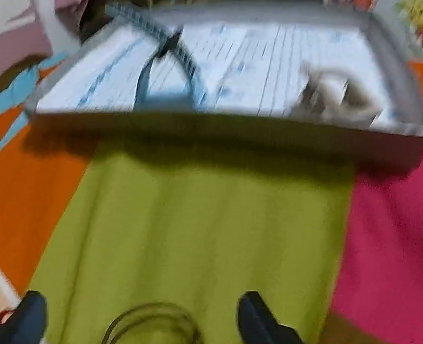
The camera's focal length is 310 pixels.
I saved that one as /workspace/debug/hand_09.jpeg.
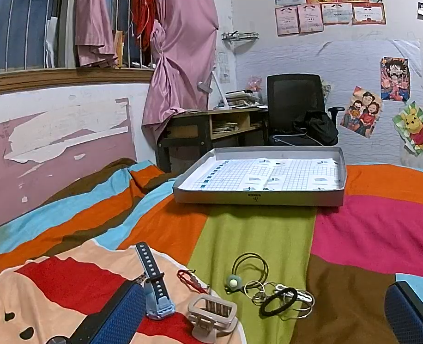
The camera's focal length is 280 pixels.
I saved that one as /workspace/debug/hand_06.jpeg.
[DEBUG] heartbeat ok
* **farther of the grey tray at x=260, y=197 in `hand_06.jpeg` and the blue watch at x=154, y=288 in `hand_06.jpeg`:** grey tray
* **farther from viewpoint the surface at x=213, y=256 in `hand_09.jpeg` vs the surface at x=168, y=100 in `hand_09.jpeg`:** surface at x=168, y=100 in `hand_09.jpeg`
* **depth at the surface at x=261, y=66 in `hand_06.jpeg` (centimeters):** 240.4
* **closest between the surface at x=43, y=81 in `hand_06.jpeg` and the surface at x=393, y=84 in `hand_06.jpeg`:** surface at x=43, y=81 in `hand_06.jpeg`
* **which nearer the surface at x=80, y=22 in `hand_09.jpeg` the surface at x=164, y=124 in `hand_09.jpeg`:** surface at x=164, y=124 in `hand_09.jpeg`
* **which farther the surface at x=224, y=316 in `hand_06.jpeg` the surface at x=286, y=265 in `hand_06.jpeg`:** surface at x=286, y=265 in `hand_06.jpeg`
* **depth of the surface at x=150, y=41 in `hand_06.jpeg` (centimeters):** 159.5
